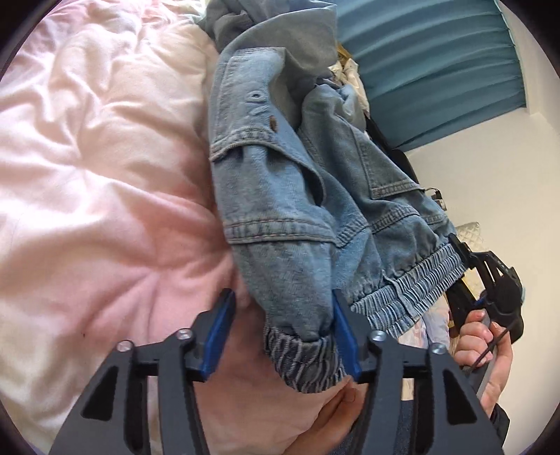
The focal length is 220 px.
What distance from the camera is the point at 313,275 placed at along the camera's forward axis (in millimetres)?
96

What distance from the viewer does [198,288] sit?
4.40 inches

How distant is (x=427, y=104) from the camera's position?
1188 mm

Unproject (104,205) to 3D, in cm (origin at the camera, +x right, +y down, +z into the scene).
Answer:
(-9.3, -1.8, 8.5)

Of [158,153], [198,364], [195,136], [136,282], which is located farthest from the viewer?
[195,136]

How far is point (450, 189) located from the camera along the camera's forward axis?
123.0cm

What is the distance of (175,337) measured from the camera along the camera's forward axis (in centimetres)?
7.0

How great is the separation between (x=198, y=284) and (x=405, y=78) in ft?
5.89

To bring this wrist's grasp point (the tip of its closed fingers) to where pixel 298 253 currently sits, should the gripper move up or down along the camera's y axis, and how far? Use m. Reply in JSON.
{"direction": "up", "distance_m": 0.028}

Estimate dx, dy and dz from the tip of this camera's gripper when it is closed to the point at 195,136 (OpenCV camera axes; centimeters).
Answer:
(-6.2, -11.0, 0.5)

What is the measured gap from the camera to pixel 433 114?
1.25 m

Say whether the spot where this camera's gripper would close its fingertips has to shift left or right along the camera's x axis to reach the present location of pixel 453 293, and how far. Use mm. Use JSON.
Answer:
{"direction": "right", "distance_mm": 265}

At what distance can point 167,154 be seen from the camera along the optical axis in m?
0.12

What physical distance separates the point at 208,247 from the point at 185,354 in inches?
2.76

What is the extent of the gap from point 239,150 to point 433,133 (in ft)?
7.03

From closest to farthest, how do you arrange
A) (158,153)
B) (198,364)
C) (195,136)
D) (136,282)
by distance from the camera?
(198,364), (136,282), (158,153), (195,136)

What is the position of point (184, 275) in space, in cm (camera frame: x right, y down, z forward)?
(-5.4, 2.1, 11.2)

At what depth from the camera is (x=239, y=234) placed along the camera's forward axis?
0.323 feet

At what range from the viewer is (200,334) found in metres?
0.08

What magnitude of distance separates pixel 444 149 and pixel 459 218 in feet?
2.35

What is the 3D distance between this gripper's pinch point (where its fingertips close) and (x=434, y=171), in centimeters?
190.3

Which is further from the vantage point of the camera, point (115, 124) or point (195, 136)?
point (195, 136)

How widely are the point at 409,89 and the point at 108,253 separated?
1.91m

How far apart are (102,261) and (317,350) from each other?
11.4 centimetres

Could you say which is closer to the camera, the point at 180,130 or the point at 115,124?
the point at 115,124

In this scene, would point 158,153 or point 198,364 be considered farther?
point 158,153

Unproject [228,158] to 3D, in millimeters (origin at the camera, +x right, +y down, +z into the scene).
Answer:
(-26, -41, 103)
